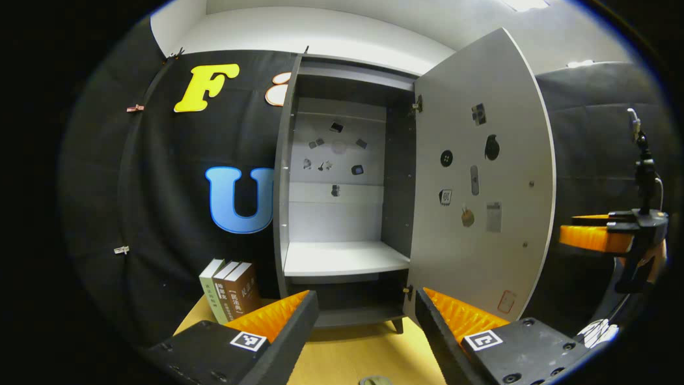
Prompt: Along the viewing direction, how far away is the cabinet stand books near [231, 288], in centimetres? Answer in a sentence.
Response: The photo places the cabinet stand books near [231, 288] at a depth of 48.1 centimetres.

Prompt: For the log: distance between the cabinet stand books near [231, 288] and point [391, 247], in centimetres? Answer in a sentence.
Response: A string stretched from the cabinet stand books near [231, 288] to point [391, 247] would measure 55.0 centimetres.

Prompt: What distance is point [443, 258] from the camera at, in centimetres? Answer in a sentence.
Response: The camera is separated from point [443, 258] by 39.6 centimetres.

